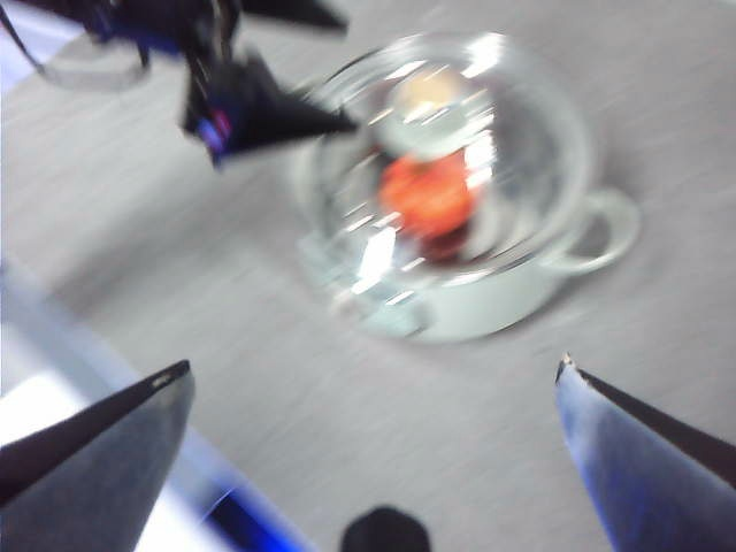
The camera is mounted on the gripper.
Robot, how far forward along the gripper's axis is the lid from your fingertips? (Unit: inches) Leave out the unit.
12.5
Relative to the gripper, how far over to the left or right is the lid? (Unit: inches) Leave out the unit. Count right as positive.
+2.9
